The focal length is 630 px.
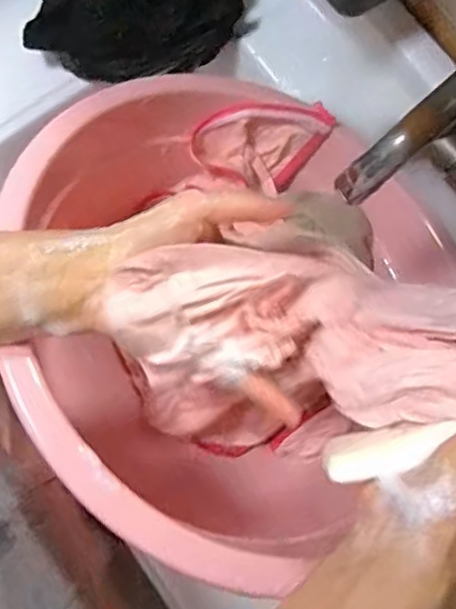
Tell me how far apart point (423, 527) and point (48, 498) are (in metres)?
0.261

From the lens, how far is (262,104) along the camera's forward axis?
565 millimetres

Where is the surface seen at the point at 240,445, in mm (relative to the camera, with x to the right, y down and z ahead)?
(9, 128, 602)

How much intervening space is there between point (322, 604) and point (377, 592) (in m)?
0.030

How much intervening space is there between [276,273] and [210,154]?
0.241 meters

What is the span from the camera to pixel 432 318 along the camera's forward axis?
15.12 inches

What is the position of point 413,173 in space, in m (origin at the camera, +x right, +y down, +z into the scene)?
(0.172, -0.125, 0.590)

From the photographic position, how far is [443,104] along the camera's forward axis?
37.2 centimetres

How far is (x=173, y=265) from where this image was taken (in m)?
0.385

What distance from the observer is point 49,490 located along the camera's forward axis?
46.3cm

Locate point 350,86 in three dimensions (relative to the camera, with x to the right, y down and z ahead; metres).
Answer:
(0.122, -0.221, 0.621)

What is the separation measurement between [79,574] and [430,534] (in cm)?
24.4

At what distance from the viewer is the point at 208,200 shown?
0.382 meters

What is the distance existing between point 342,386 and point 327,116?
0.990 ft

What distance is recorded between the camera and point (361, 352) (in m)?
0.376

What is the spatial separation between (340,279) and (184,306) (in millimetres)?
106

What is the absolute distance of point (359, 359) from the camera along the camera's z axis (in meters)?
0.376

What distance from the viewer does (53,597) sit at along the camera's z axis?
412 mm
